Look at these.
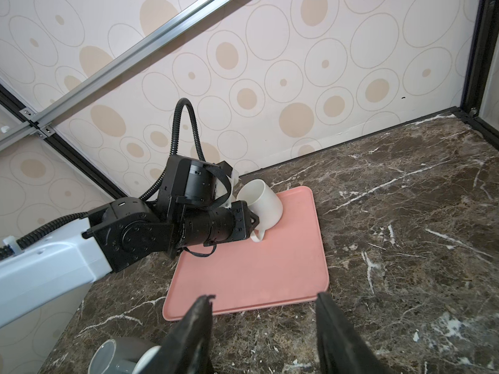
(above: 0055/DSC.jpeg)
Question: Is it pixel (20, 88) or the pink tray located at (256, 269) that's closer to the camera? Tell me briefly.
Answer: The pink tray located at (256, 269), by the look of it.

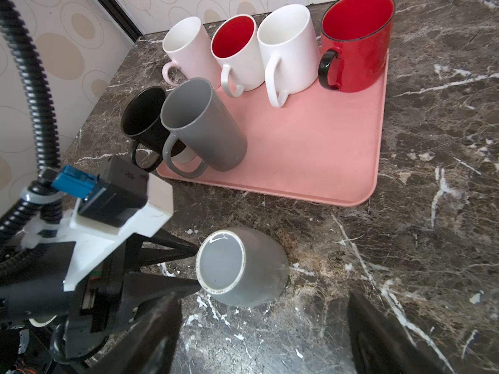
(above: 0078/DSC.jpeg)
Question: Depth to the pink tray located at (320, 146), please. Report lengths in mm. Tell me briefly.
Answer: Depth: 302 mm.

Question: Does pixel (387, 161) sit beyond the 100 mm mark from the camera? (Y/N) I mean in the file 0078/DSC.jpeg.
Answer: Y

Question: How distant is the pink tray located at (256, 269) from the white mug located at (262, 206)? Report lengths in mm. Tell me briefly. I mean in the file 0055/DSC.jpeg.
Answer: 129 mm or so.

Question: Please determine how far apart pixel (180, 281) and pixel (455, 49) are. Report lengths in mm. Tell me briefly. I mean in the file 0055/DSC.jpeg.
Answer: Roughly 830 mm in a straight line.

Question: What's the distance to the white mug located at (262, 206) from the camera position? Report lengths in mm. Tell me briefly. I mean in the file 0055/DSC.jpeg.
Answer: Depth: 482 mm.

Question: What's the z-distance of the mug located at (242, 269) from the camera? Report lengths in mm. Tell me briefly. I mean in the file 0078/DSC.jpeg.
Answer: That's 183 mm.

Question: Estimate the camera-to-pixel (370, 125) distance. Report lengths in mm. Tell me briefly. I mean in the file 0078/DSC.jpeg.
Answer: It's roughly 283 mm from the lens.

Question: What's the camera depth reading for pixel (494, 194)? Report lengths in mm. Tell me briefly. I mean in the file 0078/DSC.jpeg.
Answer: Somewhere near 204 mm.

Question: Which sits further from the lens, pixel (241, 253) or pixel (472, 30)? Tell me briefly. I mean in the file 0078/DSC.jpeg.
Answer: The more distant is pixel (472, 30).

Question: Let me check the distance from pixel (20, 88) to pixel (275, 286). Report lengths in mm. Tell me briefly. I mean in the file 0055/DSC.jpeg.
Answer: approx 895 mm

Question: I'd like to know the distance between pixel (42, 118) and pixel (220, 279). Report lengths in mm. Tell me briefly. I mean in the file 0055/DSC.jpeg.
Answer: Estimated: 734 mm.

